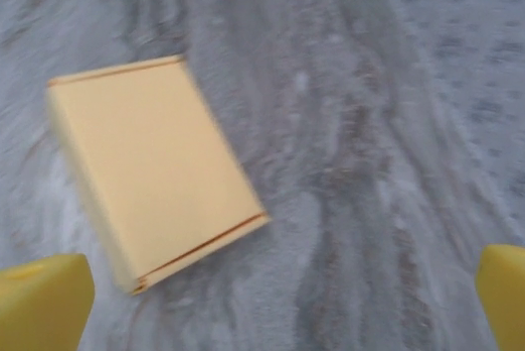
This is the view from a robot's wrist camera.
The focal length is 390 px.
**Which side would I find the paper box at 153,164 on relative to my fingers, left or right?**
I'm going with left.

**Along the gripper's pointing direction, would the paper box at 153,164 lie beyond a 30 cm advance? (yes/no)**
no

